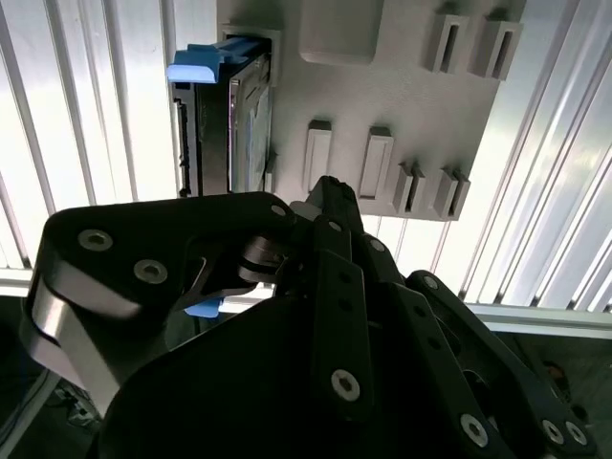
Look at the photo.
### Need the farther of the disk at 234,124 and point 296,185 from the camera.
point 296,185

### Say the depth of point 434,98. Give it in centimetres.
roughly 28.0 centimetres

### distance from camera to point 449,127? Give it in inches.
roughly 11.5 inches

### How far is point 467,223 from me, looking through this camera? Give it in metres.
roughly 0.343 metres

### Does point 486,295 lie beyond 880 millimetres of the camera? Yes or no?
no

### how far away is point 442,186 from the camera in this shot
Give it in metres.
roughly 0.306 metres

